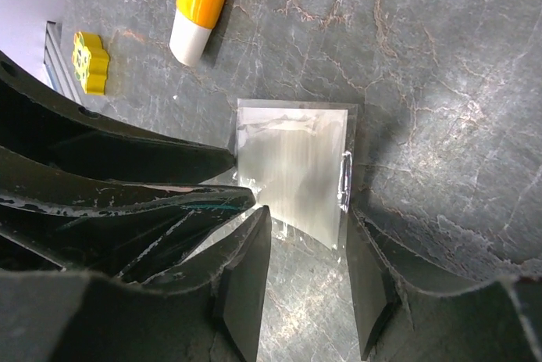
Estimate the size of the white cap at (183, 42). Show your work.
Physical span ≈ 2.6 cm
Endpoints: (177, 59), (192, 22)
Apparent span = √((192 - 177)² + (59 - 22)²) = 40 px
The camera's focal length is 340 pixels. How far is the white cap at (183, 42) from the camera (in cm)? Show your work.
Depth = focal length · physical span / apparent span = 340 · 2.6 / 40 = 22.1 cm
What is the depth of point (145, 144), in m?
0.172
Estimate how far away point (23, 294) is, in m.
0.033
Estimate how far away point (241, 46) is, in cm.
20.2
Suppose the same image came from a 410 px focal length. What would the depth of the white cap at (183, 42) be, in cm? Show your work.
Depth = focal length · physical span / apparent span = 410 · 2.6 / 40 = 26.6 cm
